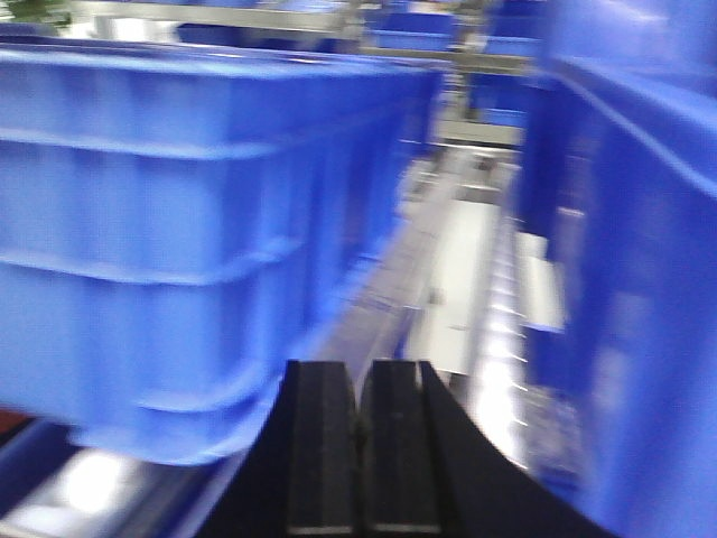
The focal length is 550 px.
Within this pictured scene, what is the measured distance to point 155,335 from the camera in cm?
23.2

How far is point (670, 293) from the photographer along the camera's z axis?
0.559ft

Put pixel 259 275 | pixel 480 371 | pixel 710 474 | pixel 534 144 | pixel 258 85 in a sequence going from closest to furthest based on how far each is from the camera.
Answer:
1. pixel 710 474
2. pixel 258 85
3. pixel 259 275
4. pixel 480 371
5. pixel 534 144

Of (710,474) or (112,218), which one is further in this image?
(112,218)

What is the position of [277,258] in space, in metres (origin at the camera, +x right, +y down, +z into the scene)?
(-0.036, 0.004, 0.251)

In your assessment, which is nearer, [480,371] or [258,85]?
[258,85]

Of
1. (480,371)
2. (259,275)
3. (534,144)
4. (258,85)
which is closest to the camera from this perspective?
(258,85)

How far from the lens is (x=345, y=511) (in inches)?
2.87

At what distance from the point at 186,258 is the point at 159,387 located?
2.59 inches

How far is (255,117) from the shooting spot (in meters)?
0.21

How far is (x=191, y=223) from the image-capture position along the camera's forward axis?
21.0 centimetres

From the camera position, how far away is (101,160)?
206mm

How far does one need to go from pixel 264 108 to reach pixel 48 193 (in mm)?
90

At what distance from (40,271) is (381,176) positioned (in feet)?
0.94

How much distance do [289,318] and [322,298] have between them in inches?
2.43

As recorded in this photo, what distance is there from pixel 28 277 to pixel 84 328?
0.03 metres

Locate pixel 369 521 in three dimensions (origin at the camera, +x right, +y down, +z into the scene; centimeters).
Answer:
(0.2, 3.6, 7.3)

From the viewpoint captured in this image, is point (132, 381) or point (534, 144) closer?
point (132, 381)

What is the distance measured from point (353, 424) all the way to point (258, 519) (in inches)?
1.00

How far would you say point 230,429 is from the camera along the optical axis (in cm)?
25.2

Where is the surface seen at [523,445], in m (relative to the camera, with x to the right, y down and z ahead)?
(0.087, 0.103, 0.290)

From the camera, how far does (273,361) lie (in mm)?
274

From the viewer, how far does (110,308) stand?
0.23m
